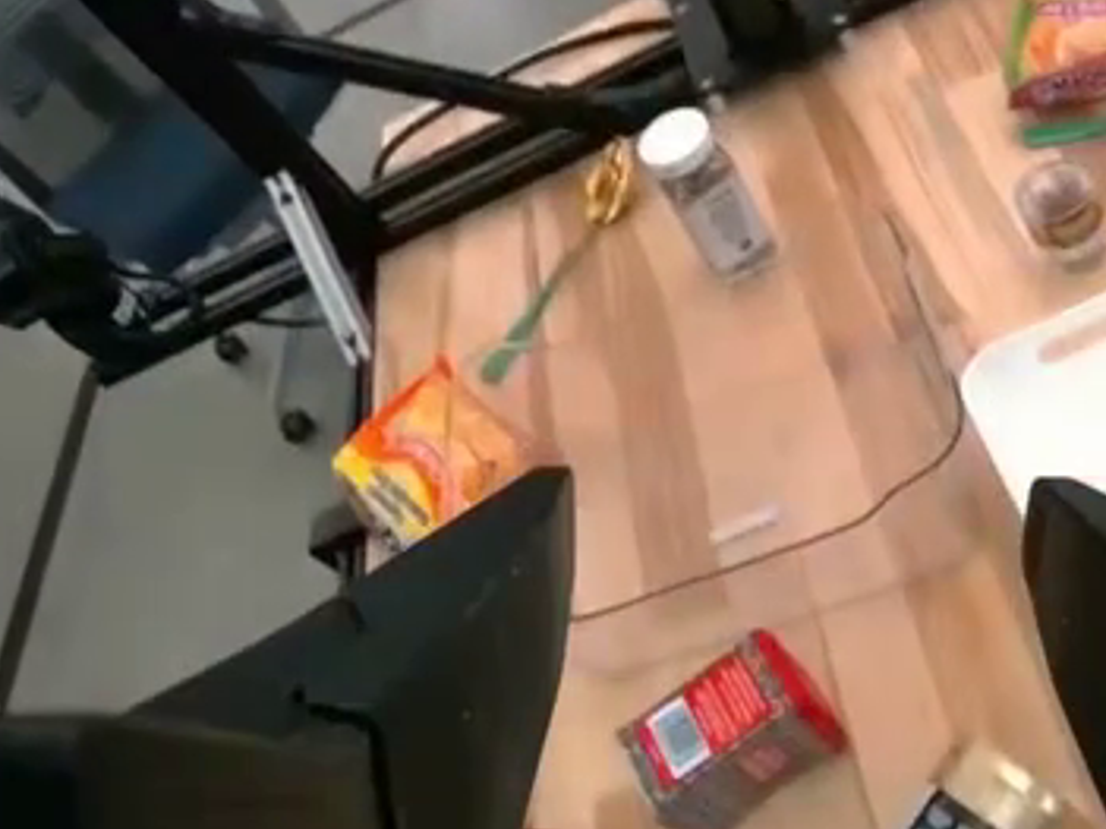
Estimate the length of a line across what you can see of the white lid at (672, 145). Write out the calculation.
Real size ≈ 4.5 cm
Edge pixels: (651, 167), (704, 114)
Apparent size = sqrt((704 - 651)^2 + (167 - 114)^2) = 75 px
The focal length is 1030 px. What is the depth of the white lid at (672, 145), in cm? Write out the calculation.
Distance from the camera = focal length * real size / apparent size = 1030 * 4.5 / 75 = 61.8 cm
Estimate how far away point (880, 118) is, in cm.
70.2
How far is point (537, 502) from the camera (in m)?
0.095
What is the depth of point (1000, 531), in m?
0.500
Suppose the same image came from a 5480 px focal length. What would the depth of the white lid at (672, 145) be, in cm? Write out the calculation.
Distance from the camera = focal length * real size / apparent size = 5480 * 4.5 / 75 = 328.8 cm
